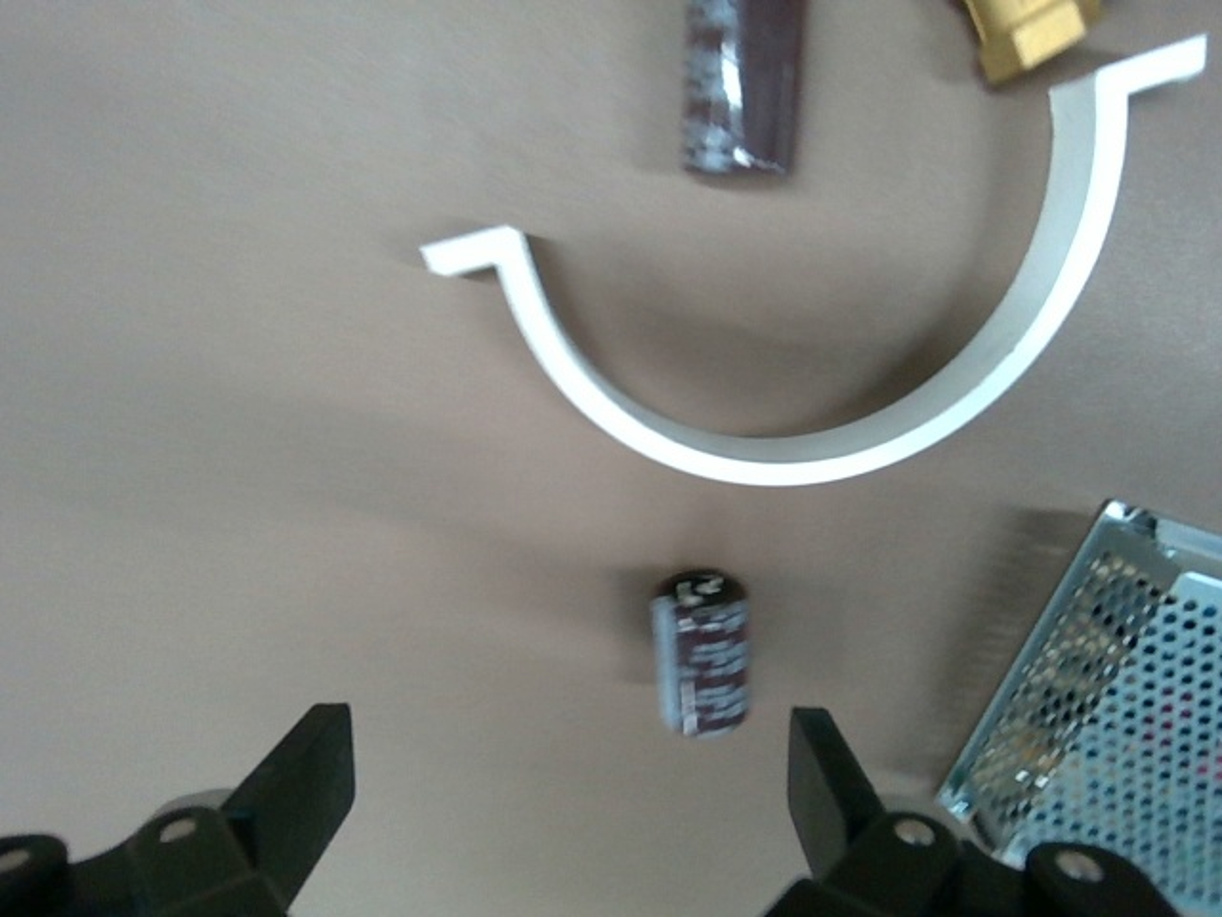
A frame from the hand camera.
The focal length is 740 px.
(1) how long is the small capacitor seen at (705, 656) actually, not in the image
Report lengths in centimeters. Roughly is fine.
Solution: 5 cm.
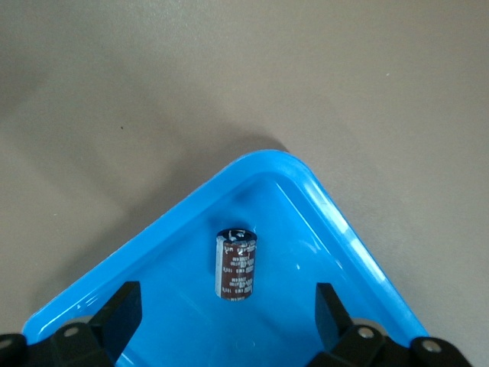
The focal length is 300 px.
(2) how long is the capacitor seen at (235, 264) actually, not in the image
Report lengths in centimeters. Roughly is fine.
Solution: 5 cm.
